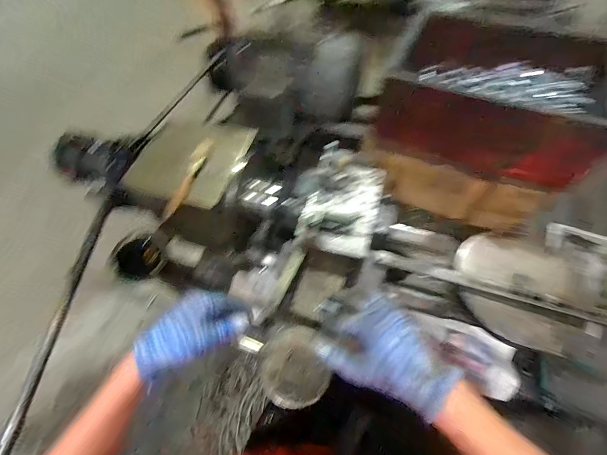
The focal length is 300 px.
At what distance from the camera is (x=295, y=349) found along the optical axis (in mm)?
449

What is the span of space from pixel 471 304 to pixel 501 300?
0.138 ft

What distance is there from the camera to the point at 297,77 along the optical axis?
67.6cm

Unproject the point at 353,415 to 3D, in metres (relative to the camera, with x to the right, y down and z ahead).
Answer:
(0.086, 0.326, 0.550)

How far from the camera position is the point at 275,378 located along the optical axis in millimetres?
436

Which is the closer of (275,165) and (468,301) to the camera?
(468,301)

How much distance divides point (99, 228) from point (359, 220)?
1.540 feet

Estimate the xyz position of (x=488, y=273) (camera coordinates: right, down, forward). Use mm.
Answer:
(289, 71, 494)

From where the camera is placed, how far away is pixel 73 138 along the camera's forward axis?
0.53m

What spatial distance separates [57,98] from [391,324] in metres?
0.73

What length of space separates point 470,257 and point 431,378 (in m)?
0.28

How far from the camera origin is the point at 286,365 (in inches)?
17.42

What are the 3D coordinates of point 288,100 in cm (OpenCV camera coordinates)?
(-3.6, -29.8, 69.2)

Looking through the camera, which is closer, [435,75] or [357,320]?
[357,320]

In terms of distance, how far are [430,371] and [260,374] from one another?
24.2 cm

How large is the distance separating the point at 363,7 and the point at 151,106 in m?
0.91

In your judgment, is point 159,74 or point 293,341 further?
point 159,74

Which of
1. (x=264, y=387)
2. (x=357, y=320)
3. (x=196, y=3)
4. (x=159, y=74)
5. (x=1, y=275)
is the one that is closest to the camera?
(x=357, y=320)

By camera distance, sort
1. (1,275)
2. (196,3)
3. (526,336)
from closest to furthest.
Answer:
1. (526,336)
2. (1,275)
3. (196,3)

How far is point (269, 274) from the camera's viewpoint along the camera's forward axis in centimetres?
66.1

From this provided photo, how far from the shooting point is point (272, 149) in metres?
0.74

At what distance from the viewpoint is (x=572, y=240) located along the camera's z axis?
66.2 centimetres

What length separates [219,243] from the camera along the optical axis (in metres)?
0.73
